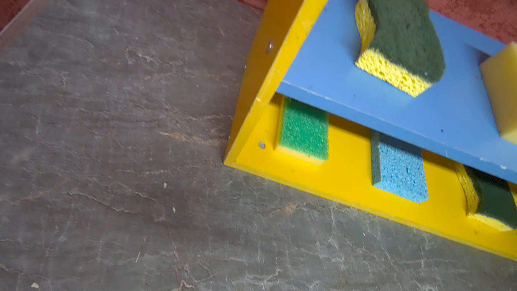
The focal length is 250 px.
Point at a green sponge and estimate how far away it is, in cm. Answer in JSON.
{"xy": [304, 132], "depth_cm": 32.2}
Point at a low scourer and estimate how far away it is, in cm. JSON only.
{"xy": [496, 202], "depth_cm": 35.5}
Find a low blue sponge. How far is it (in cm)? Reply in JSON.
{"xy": [400, 172], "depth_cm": 34.4}
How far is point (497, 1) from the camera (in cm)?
39.5
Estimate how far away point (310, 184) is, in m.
0.319
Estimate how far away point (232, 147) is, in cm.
27.6
